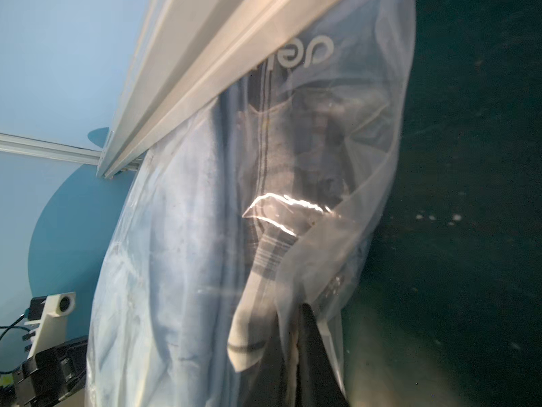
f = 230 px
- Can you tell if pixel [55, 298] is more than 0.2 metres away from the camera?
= Yep
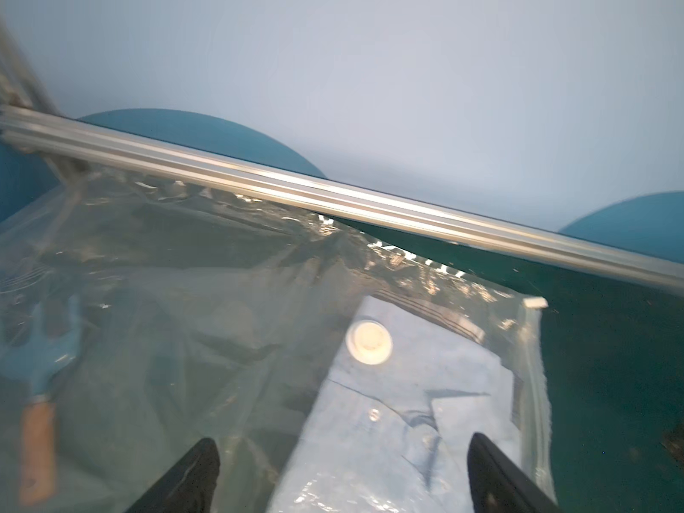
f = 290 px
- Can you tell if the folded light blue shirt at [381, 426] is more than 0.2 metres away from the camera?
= Yep
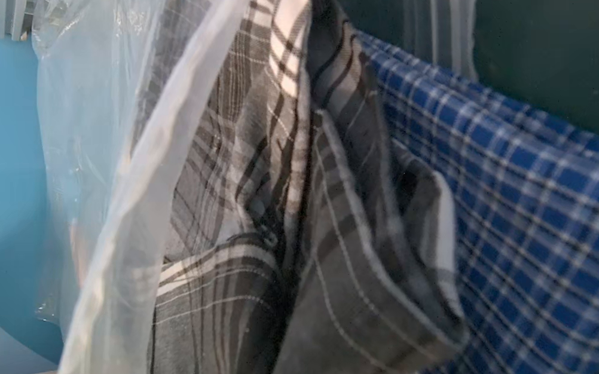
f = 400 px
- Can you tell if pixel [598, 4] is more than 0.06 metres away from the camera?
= Yep
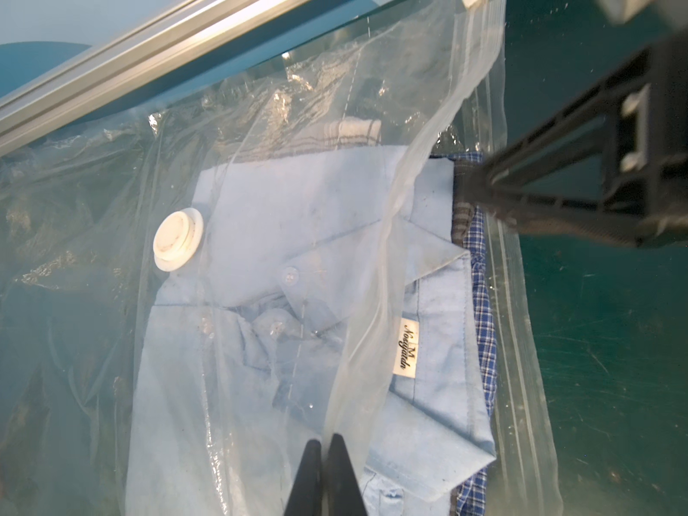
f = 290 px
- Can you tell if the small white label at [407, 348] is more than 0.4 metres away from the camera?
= Nope
